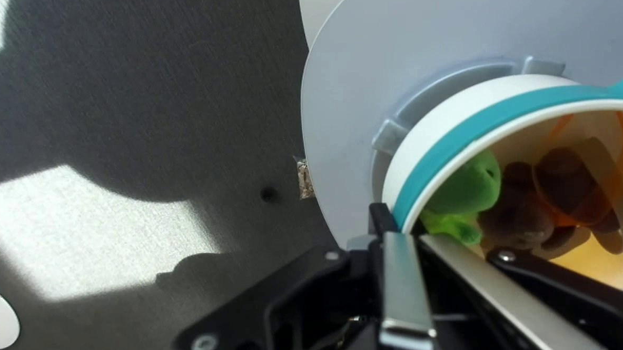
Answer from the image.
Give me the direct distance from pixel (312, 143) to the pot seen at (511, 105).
12.2 centimeters
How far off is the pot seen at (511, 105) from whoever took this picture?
12.7 centimeters
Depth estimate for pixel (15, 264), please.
211.1 centimeters
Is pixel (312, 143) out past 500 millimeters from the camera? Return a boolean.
False
